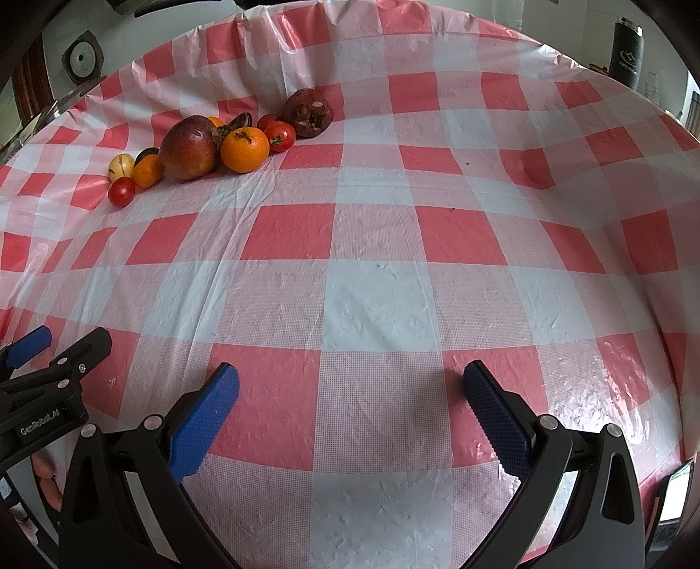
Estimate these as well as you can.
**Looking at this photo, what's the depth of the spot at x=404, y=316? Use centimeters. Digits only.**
13.6

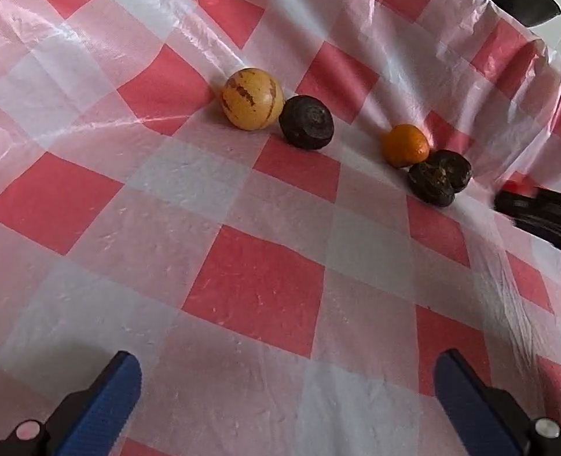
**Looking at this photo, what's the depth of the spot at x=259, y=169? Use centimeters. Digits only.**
22.4

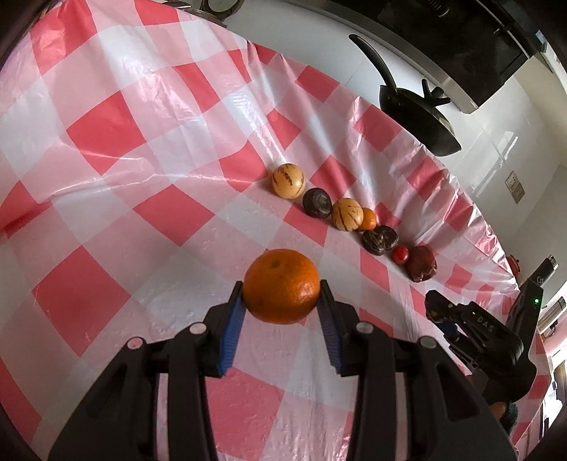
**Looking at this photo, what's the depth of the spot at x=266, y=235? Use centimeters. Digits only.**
21.5

